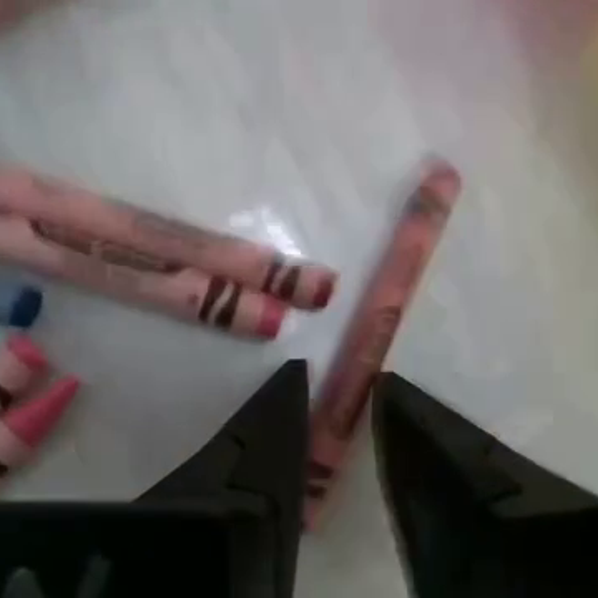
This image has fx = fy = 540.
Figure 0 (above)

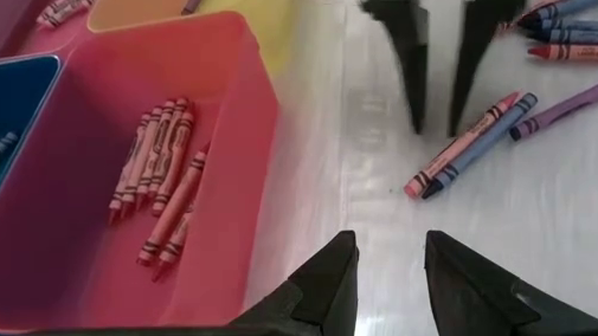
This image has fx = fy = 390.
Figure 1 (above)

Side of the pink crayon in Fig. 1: right.
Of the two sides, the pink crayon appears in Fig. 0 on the left.
